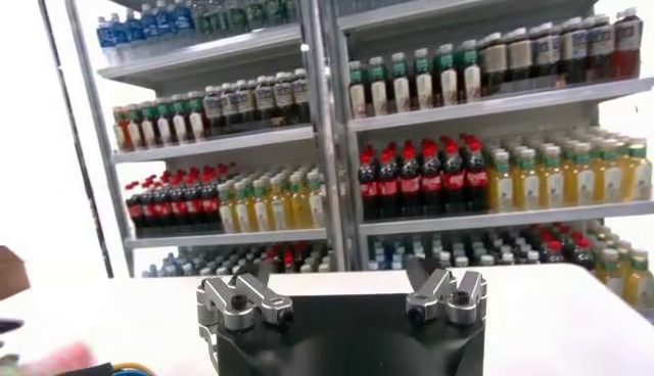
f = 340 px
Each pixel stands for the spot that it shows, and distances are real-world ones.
straight-line distance the spot at (584, 38) to the spot at (275, 255): 1.23 meters.
straight-line distance the spot at (627, 268) to the spot at (564, 134): 0.47 meters.
straight-line distance the spot at (81, 26) to the spot at (402, 42): 1.92 meters.
distance camera to the spot at (212, 252): 1.52 meters.
the spot at (275, 255) depth (from camera): 1.33 meters.
